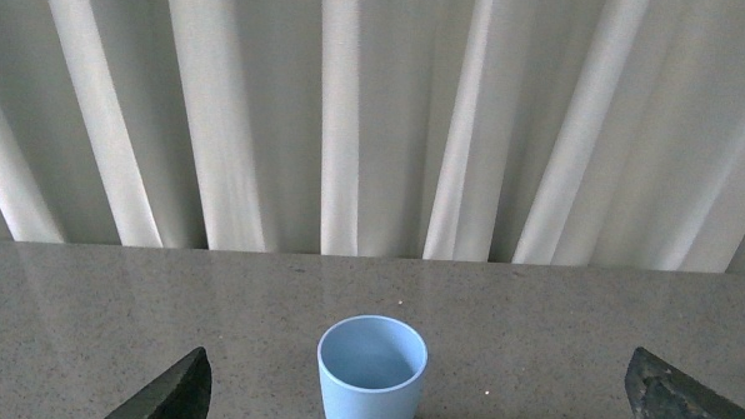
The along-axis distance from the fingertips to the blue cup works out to 6.2 inches.
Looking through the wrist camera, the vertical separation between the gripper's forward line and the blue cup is 6.4 inches down.
